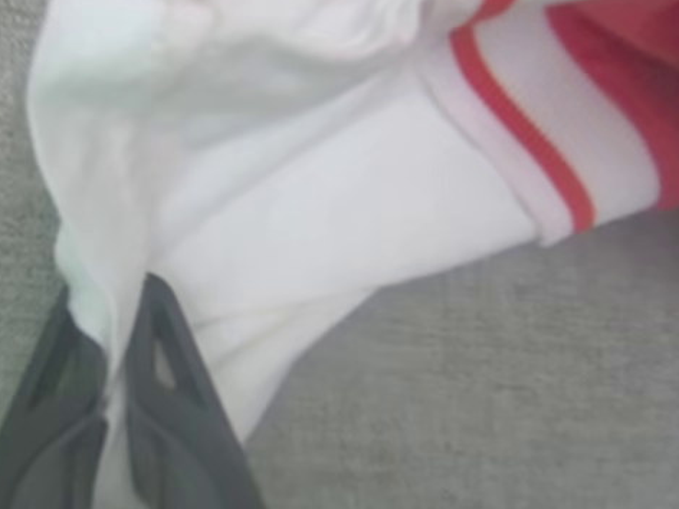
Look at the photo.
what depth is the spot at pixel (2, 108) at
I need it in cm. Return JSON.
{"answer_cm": 9.4}
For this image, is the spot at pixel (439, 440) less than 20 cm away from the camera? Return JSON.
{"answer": true}
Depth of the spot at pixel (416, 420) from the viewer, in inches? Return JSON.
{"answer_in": 4.7}
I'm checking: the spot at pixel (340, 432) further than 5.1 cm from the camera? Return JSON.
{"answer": true}
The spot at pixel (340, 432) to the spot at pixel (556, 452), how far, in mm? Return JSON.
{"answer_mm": 39}
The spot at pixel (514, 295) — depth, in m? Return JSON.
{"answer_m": 0.128}
